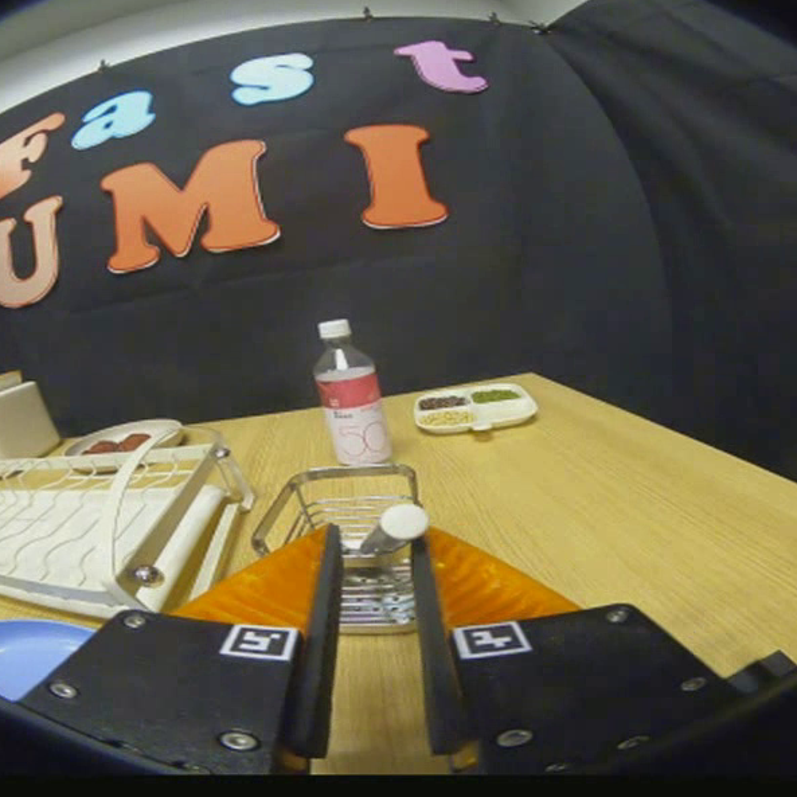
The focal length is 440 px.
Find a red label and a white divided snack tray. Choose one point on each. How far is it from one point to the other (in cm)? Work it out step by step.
Red label: at (350, 398), depth ≈ 42.8 cm
White divided snack tray: at (475, 407), depth ≈ 56.4 cm
Difference across the image ≈ 16.2 cm
Depth difference = 56.4 - 42.8 = 13.6 cm
Distance = √(difference across the image² + depth difference²) = √(16.2² + 13.6²) = 21.2 cm
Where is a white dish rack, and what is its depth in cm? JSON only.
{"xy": [27, 526], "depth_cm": 34.5}
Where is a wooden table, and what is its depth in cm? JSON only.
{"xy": [672, 512], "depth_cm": 27.9}
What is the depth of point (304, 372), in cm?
75.6
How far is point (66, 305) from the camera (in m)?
0.715
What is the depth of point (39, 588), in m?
0.204
